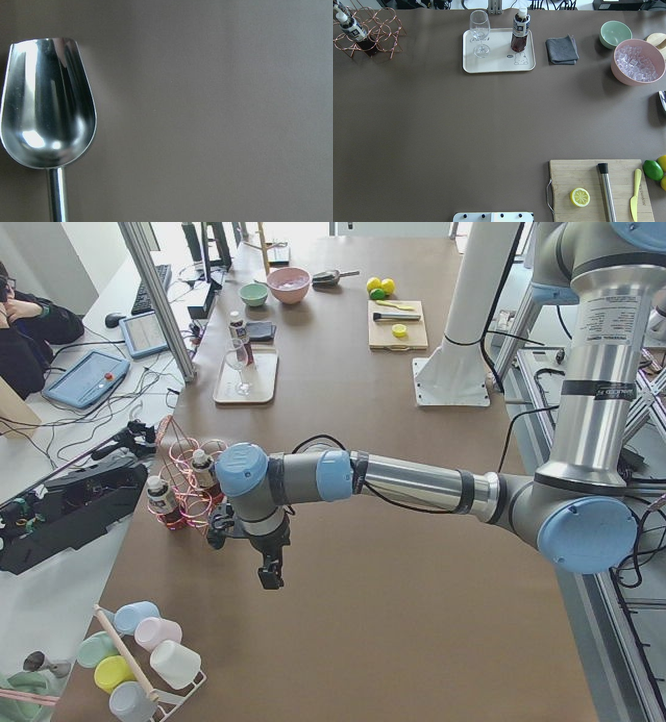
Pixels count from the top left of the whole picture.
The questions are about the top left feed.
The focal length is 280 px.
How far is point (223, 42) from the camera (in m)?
0.339
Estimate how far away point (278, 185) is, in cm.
36.0
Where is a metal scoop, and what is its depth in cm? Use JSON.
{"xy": [47, 111], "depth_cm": 30.8}
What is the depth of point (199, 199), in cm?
35.1
